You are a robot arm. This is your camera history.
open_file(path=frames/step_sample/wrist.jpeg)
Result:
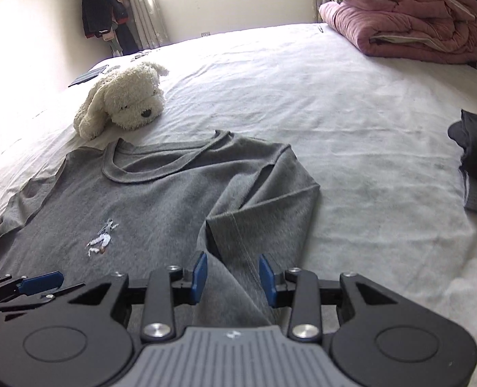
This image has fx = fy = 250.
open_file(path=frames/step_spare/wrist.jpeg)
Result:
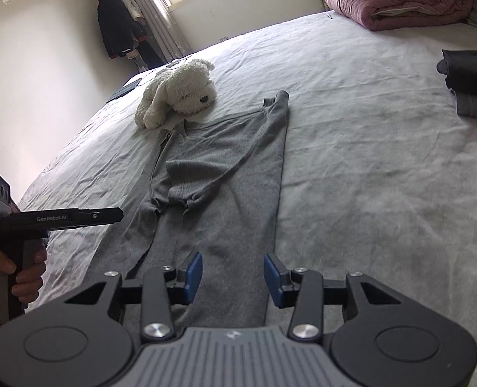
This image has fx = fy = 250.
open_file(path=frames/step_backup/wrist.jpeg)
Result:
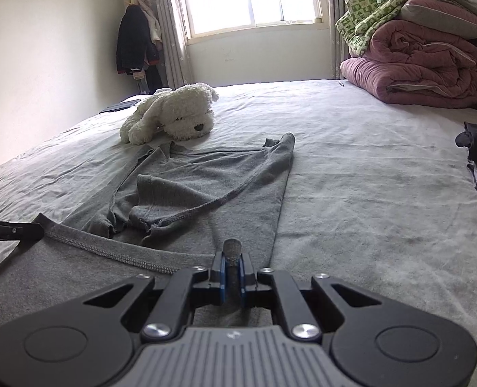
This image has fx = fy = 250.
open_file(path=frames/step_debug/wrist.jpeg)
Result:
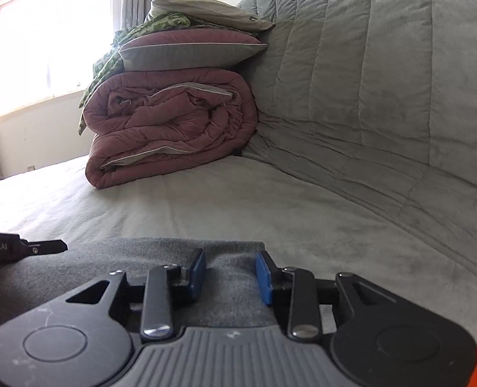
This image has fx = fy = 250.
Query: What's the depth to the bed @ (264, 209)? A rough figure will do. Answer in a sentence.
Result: Looking through the camera, the bed @ (264, 209) is about 38 centimetres away.
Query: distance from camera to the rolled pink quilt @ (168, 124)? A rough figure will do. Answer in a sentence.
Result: In this image, the depth of the rolled pink quilt @ (168, 124) is roughly 66 centimetres.
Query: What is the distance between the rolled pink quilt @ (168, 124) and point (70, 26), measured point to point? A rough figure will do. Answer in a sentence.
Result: Taking depth into account, the rolled pink quilt @ (168, 124) and point (70, 26) are 220 centimetres apart.
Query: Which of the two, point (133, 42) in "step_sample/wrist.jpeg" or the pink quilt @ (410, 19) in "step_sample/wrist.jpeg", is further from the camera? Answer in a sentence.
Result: Comparing point (133, 42) in "step_sample/wrist.jpeg" with the pink quilt @ (410, 19) in "step_sample/wrist.jpeg", the object at greater depth is point (133, 42) in "step_sample/wrist.jpeg".
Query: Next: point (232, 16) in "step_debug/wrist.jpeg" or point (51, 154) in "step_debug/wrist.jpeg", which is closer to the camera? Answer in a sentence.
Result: Of point (51, 154) in "step_debug/wrist.jpeg" and point (232, 16) in "step_debug/wrist.jpeg", the one nearer the lens is point (232, 16) in "step_debug/wrist.jpeg".
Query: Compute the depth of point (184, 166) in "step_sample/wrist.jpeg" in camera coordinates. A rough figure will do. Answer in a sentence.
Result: Point (184, 166) in "step_sample/wrist.jpeg" sits 31 centimetres from the camera.
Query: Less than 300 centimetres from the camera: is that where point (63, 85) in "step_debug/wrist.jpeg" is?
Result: Yes
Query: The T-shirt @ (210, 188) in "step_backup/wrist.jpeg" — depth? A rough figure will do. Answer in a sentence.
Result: Relative to the camera, the T-shirt @ (210, 188) in "step_backup/wrist.jpeg" sits at a depth of 30 centimetres.
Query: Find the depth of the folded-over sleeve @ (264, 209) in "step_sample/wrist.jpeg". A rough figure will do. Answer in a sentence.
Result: From where the picture was taken, the folded-over sleeve @ (264, 209) in "step_sample/wrist.jpeg" is about 22 centimetres away.
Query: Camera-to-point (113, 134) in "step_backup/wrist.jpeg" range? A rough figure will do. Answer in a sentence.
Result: Point (113, 134) in "step_backup/wrist.jpeg" is at a depth of 73 centimetres.
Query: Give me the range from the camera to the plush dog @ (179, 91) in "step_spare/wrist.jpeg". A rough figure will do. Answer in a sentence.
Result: The plush dog @ (179, 91) in "step_spare/wrist.jpeg" sits 54 centimetres from the camera.
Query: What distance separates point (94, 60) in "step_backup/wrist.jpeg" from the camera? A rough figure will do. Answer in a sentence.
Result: Point (94, 60) in "step_backup/wrist.jpeg" sits 184 centimetres from the camera.
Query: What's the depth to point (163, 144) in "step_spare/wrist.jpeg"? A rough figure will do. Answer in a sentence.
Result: The distance between the lens and point (163, 144) in "step_spare/wrist.jpeg" is 48 centimetres.
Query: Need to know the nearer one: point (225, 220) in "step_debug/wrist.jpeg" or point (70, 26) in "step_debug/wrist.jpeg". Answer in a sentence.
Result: Weighing point (225, 220) in "step_debug/wrist.jpeg" against point (70, 26) in "step_debug/wrist.jpeg" for camera distance, the nearer is point (225, 220) in "step_debug/wrist.jpeg".
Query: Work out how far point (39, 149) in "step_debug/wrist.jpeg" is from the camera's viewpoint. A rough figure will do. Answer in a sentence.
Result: Point (39, 149) in "step_debug/wrist.jpeg" has a depth from the camera of 176 centimetres.
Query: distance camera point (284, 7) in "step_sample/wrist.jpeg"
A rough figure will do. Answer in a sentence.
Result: Point (284, 7) in "step_sample/wrist.jpeg" appears at a camera distance of 171 centimetres.
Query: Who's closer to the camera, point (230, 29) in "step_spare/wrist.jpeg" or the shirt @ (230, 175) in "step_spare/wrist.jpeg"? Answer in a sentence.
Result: Weighing point (230, 29) in "step_spare/wrist.jpeg" against the shirt @ (230, 175) in "step_spare/wrist.jpeg" for camera distance, the nearer is the shirt @ (230, 175) in "step_spare/wrist.jpeg".
